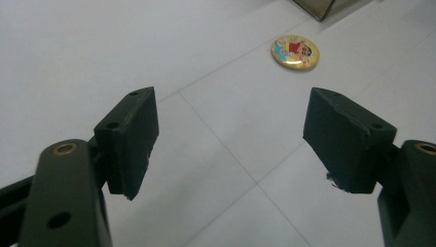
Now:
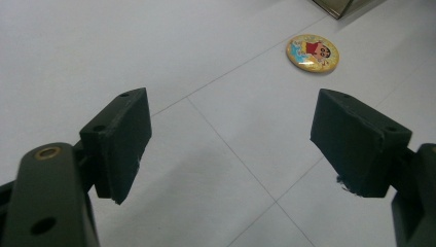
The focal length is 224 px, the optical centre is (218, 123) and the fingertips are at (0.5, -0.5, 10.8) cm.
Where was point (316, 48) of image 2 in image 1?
[298, 47]
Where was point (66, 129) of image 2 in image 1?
[69, 120]
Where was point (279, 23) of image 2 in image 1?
[265, 24]
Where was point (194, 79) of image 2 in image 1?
[186, 76]
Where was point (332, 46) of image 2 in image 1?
[313, 46]
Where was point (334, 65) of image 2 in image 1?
[315, 63]
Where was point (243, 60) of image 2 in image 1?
[231, 58]
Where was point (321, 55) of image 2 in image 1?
[302, 53]
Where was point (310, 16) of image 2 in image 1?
[294, 19]
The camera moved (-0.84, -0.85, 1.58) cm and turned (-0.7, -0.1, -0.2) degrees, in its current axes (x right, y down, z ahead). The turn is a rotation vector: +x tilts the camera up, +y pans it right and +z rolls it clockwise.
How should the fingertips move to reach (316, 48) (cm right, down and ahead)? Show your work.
In image 1: (298, 47)
Lens distortion: small
With the camera's turn undone = (298, 47) rotated by (0.7, 0.1, 0.2) degrees = (299, 44)
Parallax in x = 299 - 316 = -17 px
Pixels from centre = 299 - 218 = 81 px
Depth = (focal length * move right - pixels from centre * move ahead) / parallax = (224 * (-0.84) - 81 * 1.58) / (-17) = (-188.16 - 127.98) / (-17) = -316.14 / (-17) = 18.6 cm
Right of the camera = (x - centre x) * depth / focal length = (316 - 218) * 18.6 / 224 = 8.1 cm
Down from the camera = (y - centre y) * depth / focal length = (48 - 123) * 18.6 / 224 = -6.2 cm
From the fingertips = (right, down, depth) - fingertips = (8.1, -6.2, 18.6) - (0.5, -0.5, 10.8) = (7.6, -5.7, 7.8) cm
Is that point where the fingertips would close? no
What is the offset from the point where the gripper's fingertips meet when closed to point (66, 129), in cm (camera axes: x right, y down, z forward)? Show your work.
In image 1: (69, 120)
Lens distortion: small
With the camera's turn undone = (69, 120) rotated by (0.7, 0.1, 0.2) degrees = (70, 117)
Parallax in y = 117 - 129 = -12 px
Pixels from centre = 117 - 123 = -6 px
Depth = (focal length * move down - pixels from centre * move ahead) / parallax = (224 * (-0.85) - (-6) * 1.58) / (-12) = (-190.4 - (-9.48)) / (-12) = -180.92 / (-12) = 15.1 cm
Right of the camera = (x - centre x) * depth / focal length = (66 - 218) * 15.1 / 224 = -10.2 cm
Down from the camera = (y - centre y) * depth / focal length = (129 - 123) * 15.1 / 224 = 0.4 cm
From the fingertips = (right, down, depth) - fingertips = (-10.2, 0.4, 15.1) - (0.5, -0.5, 10.8) = (-10.7, 0.9, 4.3) cm
Is that point where the fingertips would close? no
